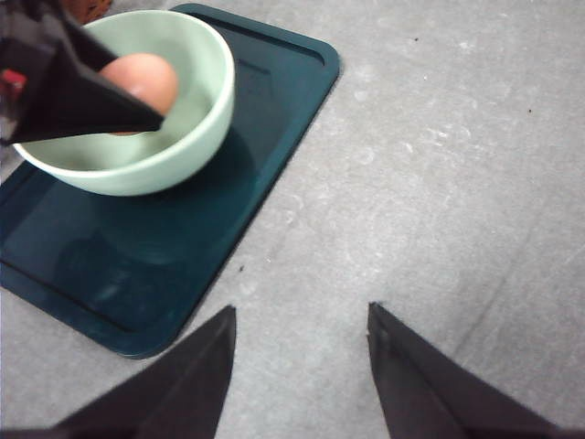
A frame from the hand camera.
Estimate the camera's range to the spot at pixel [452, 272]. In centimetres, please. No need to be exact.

25 centimetres

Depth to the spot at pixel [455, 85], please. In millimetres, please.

319 millimetres

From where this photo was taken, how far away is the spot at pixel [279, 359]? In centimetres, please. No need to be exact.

23 centimetres

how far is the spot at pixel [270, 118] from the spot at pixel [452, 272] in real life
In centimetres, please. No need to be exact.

16 centimetres

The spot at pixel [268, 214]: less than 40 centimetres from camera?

yes

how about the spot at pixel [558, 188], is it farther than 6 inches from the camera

yes

